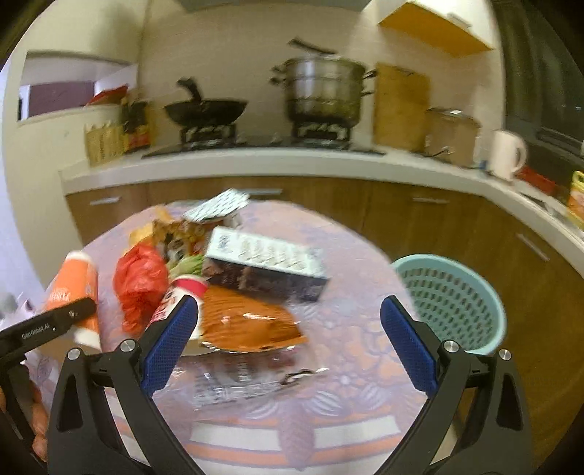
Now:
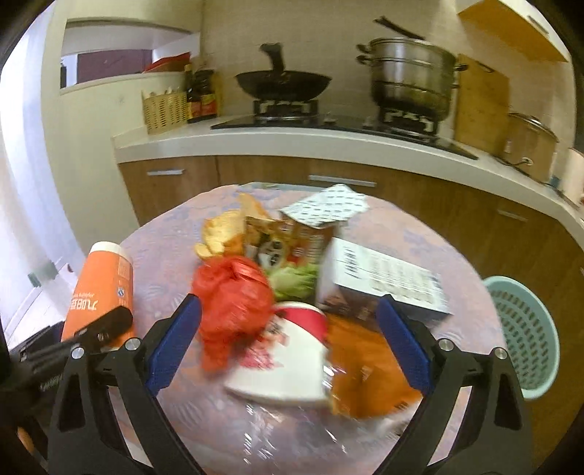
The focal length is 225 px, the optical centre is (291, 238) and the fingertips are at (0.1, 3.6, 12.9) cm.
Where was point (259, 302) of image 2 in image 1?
[155, 273]
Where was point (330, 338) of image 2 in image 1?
[207, 297]
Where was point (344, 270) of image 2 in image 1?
[216, 248]
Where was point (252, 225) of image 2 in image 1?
[158, 226]
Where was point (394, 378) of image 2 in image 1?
[255, 322]
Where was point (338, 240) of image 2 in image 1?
[217, 229]
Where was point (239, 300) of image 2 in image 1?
[141, 272]
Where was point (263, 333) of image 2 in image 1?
[163, 299]
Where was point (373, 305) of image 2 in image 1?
[244, 274]
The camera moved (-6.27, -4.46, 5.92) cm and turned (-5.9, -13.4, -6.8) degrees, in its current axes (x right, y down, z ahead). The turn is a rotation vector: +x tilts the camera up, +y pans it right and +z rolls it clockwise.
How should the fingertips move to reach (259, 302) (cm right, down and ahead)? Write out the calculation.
Match in image 1: (155, 273)
Lens distortion: large, but it mostly cancels out here
Without the rotation = (155, 273) rotated by (5.9, 13.4, 6.8) degrees = (218, 236)
Disparity in y = 236 - 302 = -66 px
Pixels from centre = 236 - 238 = -2 px
Depth = (focal length * move down - pixels from centre * move ahead) / disparity = (225 * (-4.46) - (-2) * 5.92) / (-66) = (-1003.5 - (-11.84)) / (-66) = -991.66 / (-66) = 15.0 cm
Right of the camera = (x - centre x) * depth / focal length = (259 - 291) * 15.0 / 225 = -2.1 cm
Down from the camera = (y - centre y) * depth / focal length = (302 - 238) * 15.0 / 225 = 4.3 cm
From the fingertips = (right, down, depth) - fingertips = (-2.1, 4.3, 15.0) - (0.1, 3.6, 12.9) = (-2.2, 0.7, 2.1) cm
Between the fingers? no
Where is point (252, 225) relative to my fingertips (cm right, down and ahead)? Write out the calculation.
Match in image 1: (158, 226)
Lens distortion: too large to triangulate
Depth by eye: about 21.4 cm
Right of the camera = (x - centre x) * depth / focal length = (252 - 291) * 21.4 / 225 = -3.7 cm
Down from the camera = (y - centre y) * depth / focal length = (225 - 238) * 21.4 / 225 = -1.2 cm
From the fingertips = (right, down, depth) - fingertips = (-3.7, -1.2, 21.4) - (0.1, 3.6, 12.9) = (-3.8, -4.8, 8.5) cm
Between the fingers? no
